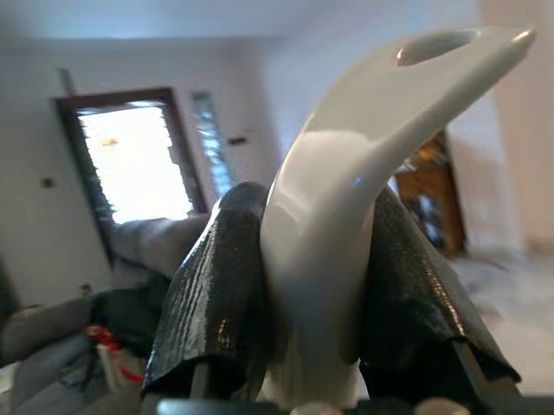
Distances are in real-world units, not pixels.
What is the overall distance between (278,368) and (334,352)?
0.012 m

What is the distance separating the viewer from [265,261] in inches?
2.49

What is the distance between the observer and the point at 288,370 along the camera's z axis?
6.9 centimetres

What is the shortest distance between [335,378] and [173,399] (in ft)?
0.107

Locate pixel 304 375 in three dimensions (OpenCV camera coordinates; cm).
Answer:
(0.5, 3.4, 6.9)

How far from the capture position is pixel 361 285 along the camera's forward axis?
0.062 metres

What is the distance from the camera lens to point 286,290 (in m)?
0.061

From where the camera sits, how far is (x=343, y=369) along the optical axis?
0.228 feet

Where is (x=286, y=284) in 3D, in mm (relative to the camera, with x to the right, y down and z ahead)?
(2, 14, 61)

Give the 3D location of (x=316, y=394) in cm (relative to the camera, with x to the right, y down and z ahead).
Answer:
(0.8, 3.9, 7.1)

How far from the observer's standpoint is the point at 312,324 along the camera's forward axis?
0.063 meters

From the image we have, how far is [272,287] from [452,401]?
48 mm

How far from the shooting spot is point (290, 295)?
61mm

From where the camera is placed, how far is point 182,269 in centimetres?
6.7

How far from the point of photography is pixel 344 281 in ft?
0.197
